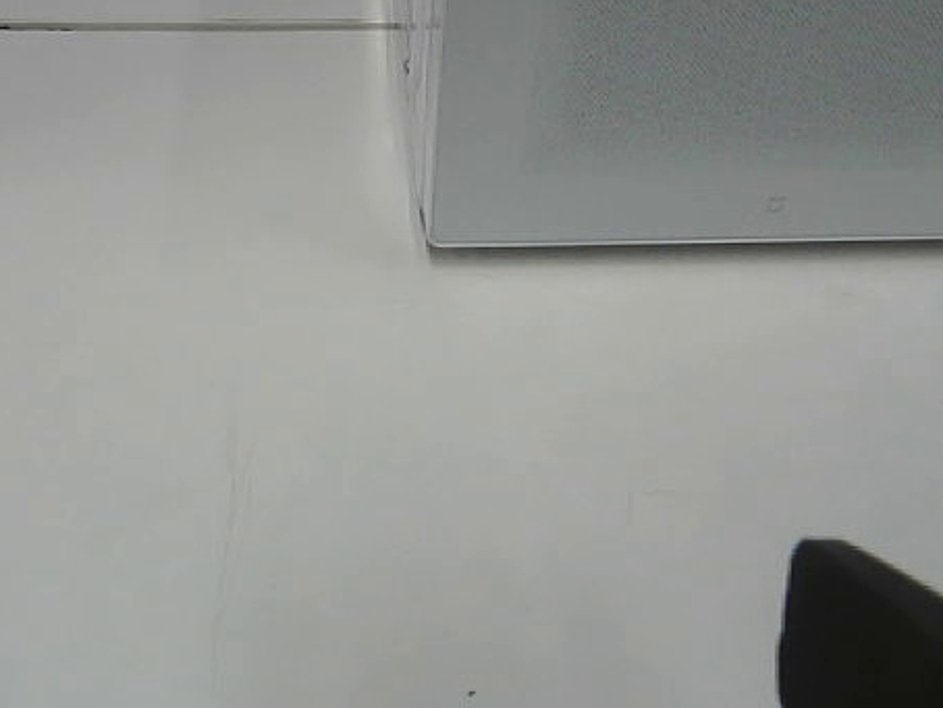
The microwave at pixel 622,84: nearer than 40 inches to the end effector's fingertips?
yes
